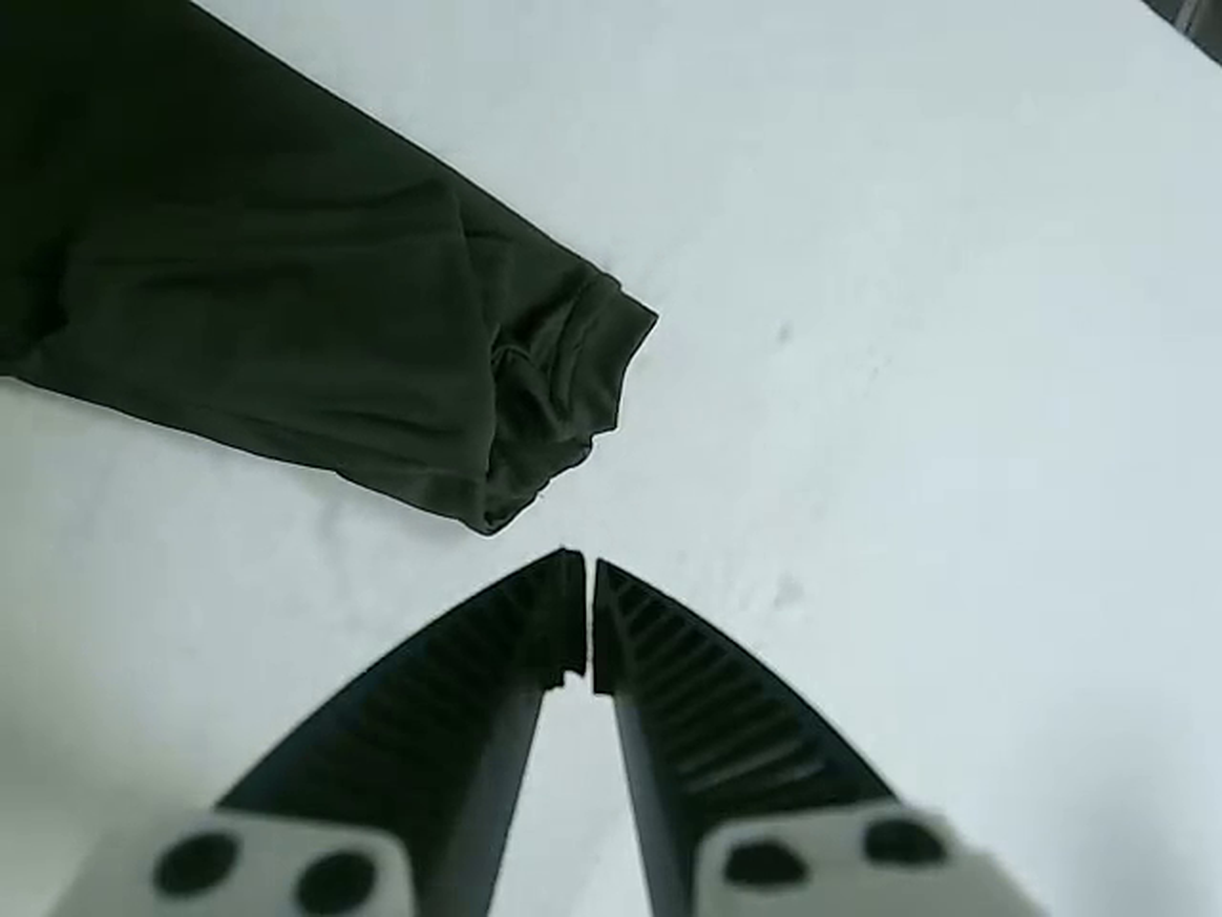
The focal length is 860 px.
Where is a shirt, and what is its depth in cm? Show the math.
Position in the image: (251, 285)
Opposite edges: (234, 446), (347, 103)
Size in pixels = sqrt((347 - 234)^2 + (446 - 103)^2) = 361 px
Real size ≈ 12.2 cm
Depth = focal length * real size / size in pixels = 860 * 12.2 / 361 = 29.1 cm
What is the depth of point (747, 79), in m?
0.335
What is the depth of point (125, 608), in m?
0.274
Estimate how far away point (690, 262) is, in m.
0.326
